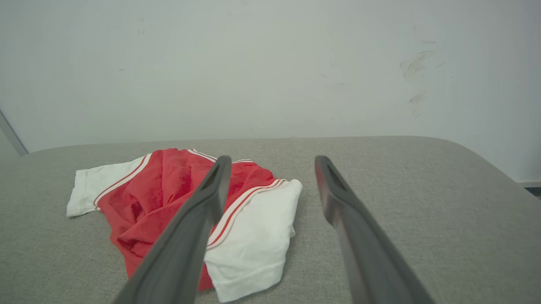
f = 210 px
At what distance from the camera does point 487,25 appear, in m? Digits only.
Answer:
0.468
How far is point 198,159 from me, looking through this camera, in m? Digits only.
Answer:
0.361
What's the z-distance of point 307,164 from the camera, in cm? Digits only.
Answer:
35.2
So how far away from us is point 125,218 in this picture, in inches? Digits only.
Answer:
9.3
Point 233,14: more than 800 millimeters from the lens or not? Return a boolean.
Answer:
false
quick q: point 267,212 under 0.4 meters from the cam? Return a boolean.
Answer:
true
